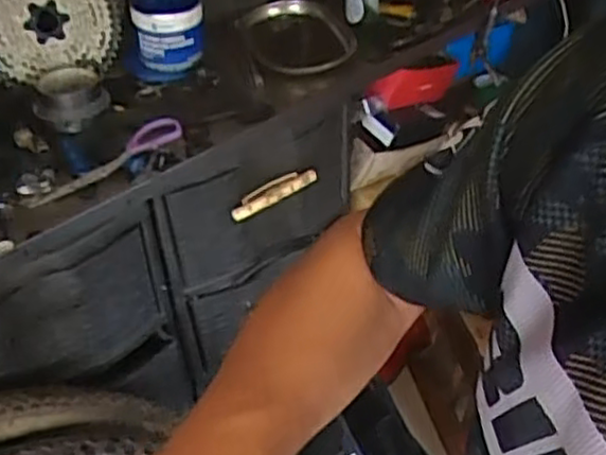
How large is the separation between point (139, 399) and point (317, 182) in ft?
1.30

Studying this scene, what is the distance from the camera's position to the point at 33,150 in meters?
0.97

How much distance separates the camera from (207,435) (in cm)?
35.9

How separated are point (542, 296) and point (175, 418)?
841mm

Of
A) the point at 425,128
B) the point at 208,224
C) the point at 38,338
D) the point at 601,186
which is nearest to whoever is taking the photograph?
the point at 601,186

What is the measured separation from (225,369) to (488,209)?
0.562 ft

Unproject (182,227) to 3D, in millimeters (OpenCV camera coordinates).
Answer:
(-164, 0, 1018)

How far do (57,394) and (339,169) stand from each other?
508mm

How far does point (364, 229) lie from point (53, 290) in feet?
1.88

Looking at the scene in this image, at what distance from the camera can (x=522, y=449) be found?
0.943 feet

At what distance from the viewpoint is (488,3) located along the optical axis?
120.1 centimetres

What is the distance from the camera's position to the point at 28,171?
3.064 feet

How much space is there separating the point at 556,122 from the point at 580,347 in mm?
88

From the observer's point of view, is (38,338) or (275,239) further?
(275,239)

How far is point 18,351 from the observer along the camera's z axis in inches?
36.27

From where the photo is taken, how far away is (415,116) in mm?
1320

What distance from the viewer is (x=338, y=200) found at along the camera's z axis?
3.934 feet

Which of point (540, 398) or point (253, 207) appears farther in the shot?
point (253, 207)

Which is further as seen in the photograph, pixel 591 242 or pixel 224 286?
pixel 224 286

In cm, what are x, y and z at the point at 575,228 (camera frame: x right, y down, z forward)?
(9.7, 0.0, 26.5)

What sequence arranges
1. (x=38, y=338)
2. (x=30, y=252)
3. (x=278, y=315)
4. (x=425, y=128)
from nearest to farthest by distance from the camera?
1. (x=278, y=315)
2. (x=30, y=252)
3. (x=38, y=338)
4. (x=425, y=128)

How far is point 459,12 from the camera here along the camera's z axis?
3.866ft

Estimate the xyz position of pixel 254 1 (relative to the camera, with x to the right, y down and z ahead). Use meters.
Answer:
(-0.083, -0.388, 1.275)
